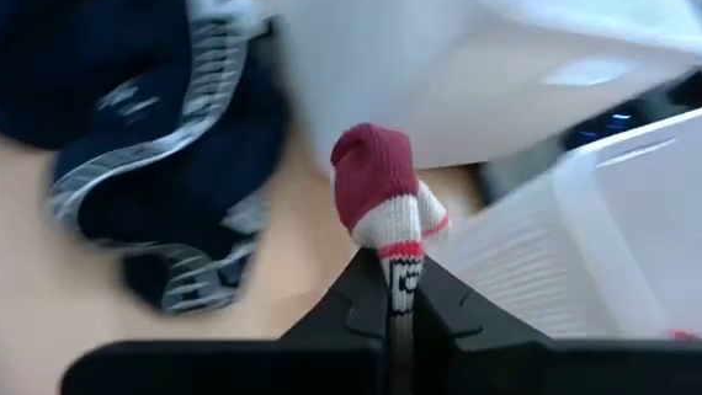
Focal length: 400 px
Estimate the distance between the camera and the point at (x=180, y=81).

About 26.8 cm from the camera.

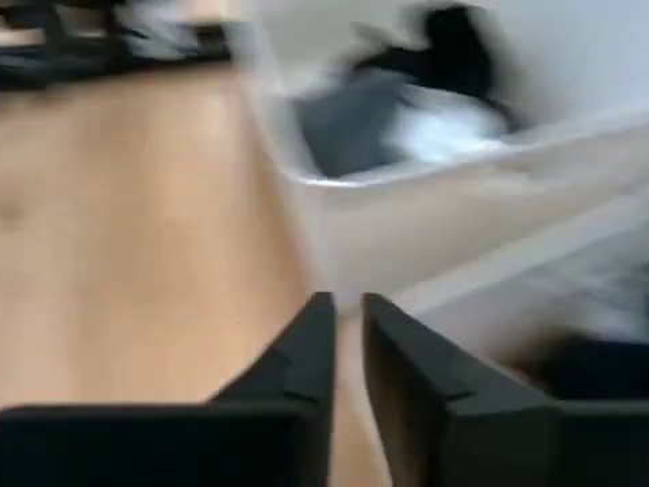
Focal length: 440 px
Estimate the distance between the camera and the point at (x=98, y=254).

About 43.3 cm from the camera.

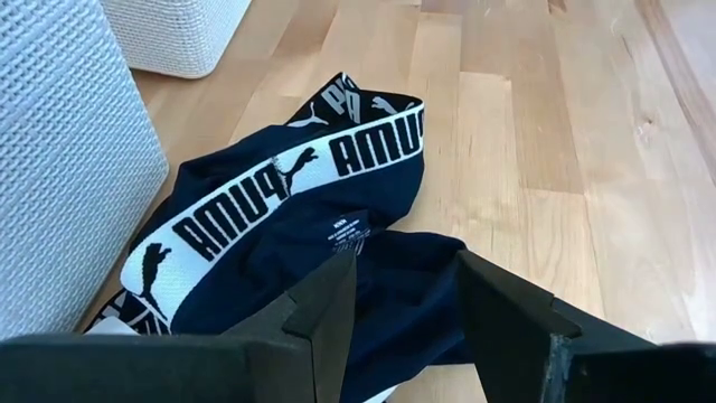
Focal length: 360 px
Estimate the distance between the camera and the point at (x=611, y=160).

About 27.8 cm from the camera.

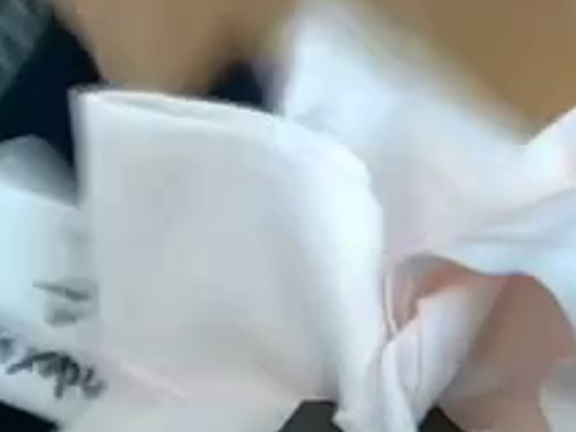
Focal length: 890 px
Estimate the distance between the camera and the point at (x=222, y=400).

About 10.8 cm from the camera.

